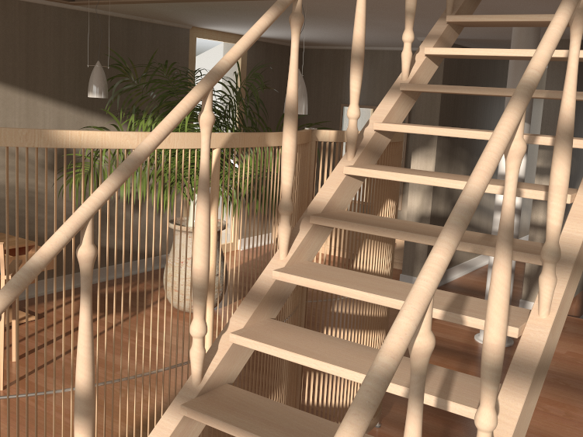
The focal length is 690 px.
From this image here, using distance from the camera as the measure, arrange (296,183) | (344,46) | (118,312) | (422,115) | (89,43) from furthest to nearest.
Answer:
1. (344,46)
2. (422,115)
3. (89,43)
4. (118,312)
5. (296,183)

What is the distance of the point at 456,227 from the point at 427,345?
0.23 m

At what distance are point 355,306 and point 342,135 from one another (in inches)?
32.5

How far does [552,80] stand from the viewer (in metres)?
5.70

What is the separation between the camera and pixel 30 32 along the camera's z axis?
5.49 m

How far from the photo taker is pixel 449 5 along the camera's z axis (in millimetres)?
3279

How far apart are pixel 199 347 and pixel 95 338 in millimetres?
3067

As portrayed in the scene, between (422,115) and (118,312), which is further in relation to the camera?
(422,115)

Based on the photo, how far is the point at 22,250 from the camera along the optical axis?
528 centimetres

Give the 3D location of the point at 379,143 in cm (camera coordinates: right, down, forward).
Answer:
(37, -31, 286)

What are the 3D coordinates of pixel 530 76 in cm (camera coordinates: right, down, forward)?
(54, -32, 151)

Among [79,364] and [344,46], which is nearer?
[79,364]

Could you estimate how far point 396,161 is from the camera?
11.2 ft

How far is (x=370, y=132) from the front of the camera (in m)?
2.82

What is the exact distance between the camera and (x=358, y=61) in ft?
8.71

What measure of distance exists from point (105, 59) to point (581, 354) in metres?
4.62

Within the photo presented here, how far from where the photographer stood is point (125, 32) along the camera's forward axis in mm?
6218

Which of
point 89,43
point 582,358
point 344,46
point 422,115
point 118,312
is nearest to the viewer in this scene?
point 582,358

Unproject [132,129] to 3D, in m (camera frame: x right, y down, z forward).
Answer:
(-1.23, -0.69, 5.41)

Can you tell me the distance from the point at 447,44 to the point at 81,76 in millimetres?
3688

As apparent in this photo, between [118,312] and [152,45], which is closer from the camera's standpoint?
[118,312]

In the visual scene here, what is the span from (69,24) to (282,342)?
4476 millimetres

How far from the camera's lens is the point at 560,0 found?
372 cm
